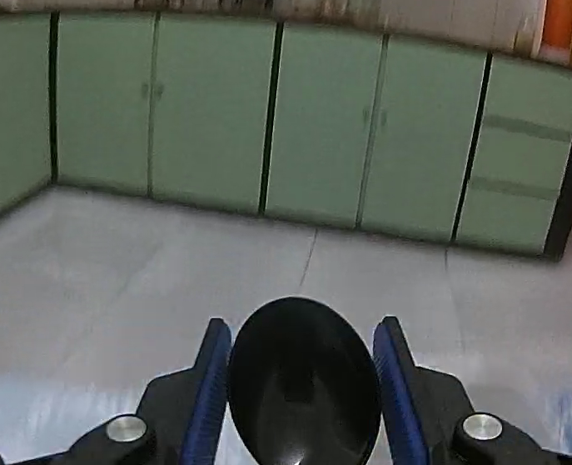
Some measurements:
[request] does the spot at (186, 330) sit closer to the lens than the glossy black plastic spoon at (304, 404) does
[reply] no
[request] Tell me the distance from the camera to the spot at (432, 330). Answer in feet.
[reply] 4.6
[request] Where along the depth axis is the spot at (140, 112), counting from the camera? Answer in feet.
[reply] 6.2
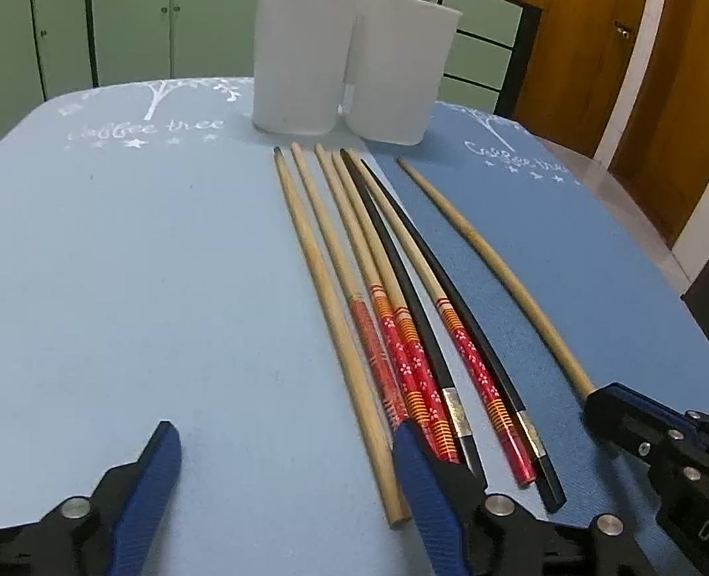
[request] does the table at (55, 301) sit closer to the lens than the spot at (194, 539) does
[reply] no
[request] Tell me the distance from the camera to the spot at (180, 65). Answer in feet.
[reply] 5.4
[request] Where along the depth axis is the spot at (569, 405), counting from the camera? Answer in feet.
[reply] 0.5
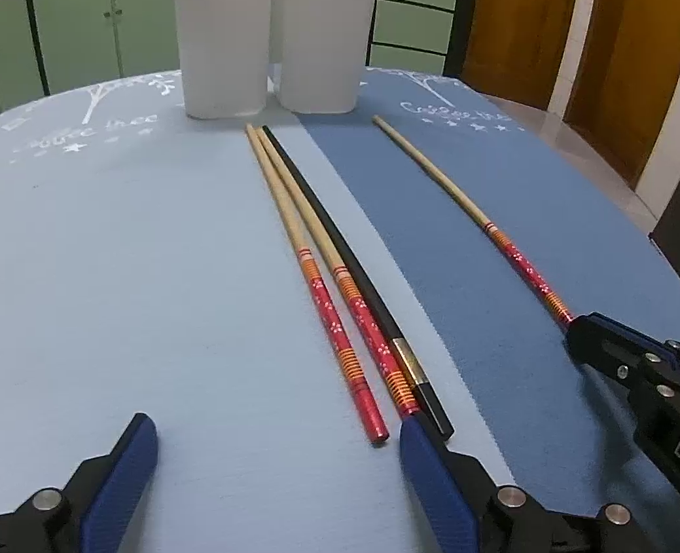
[request] does the white utensil holder at (272, 40) sit closer to the lens than the spot at (552, 451) does
[reply] no
[request] Tell me the distance from the camera to the spot at (457, 55). Answer in feet.
[reply] 5.5
[request] Where along the depth axis is the spot at (57, 239), counting from the camera? Answer in feet.
[reply] 0.6
